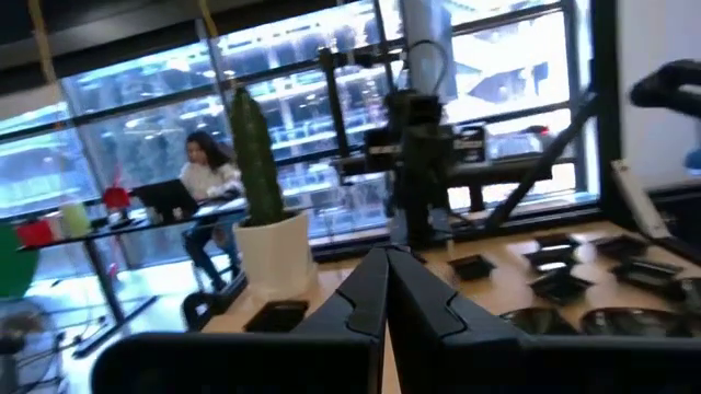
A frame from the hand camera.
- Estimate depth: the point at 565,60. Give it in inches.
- 116.7 in
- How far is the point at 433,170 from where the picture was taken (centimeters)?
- 52.8 cm
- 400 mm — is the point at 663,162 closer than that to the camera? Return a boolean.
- false
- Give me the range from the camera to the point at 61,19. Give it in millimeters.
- 2800 mm
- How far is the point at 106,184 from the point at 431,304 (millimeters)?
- 4081 mm
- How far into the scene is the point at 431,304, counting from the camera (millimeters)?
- 68 mm
